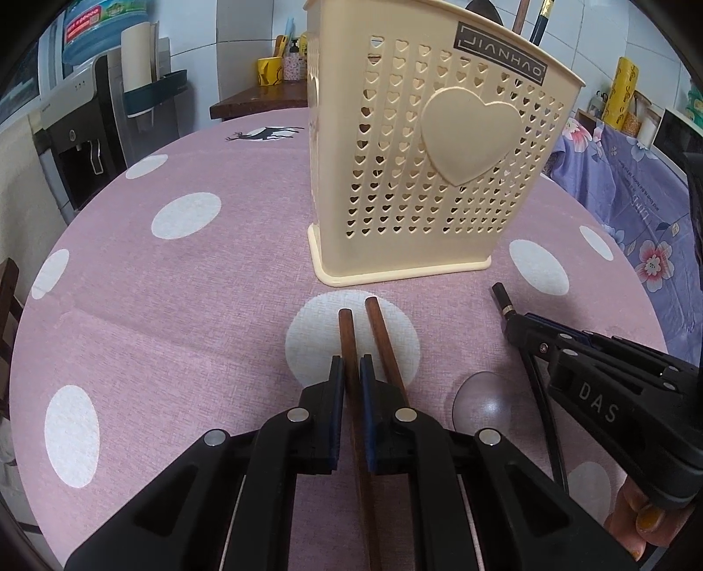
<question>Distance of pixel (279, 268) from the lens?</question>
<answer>16.6 cm</answer>
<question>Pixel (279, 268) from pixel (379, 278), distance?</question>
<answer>6.3 cm</answer>
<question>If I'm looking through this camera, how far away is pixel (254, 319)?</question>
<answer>14.2 cm</answer>
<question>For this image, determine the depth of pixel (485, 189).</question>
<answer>12.8 cm</answer>
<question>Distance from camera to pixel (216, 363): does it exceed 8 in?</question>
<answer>no</answer>
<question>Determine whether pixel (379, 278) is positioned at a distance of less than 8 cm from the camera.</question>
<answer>no</answer>
